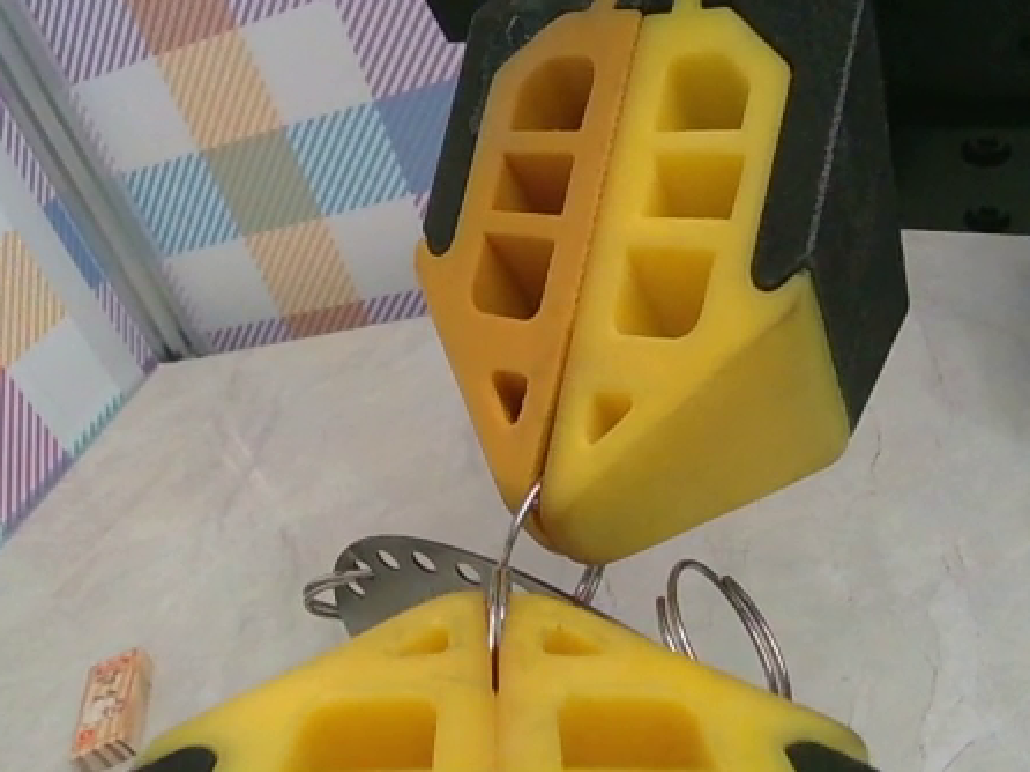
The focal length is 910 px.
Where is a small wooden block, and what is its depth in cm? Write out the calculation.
Location: (118, 685)
Edges: (101, 769), (125, 653)
Size in pixels = sqrt((125 - 101)^2 + (769 - 653)^2) = 118 px
Real size: about 5.9 cm
Depth = focal length * real size / size in pixels = 910 * 5.9 / 118 = 45.5 cm
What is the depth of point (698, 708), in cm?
6.8
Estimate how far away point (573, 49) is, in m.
0.113
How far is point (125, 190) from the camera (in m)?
0.848
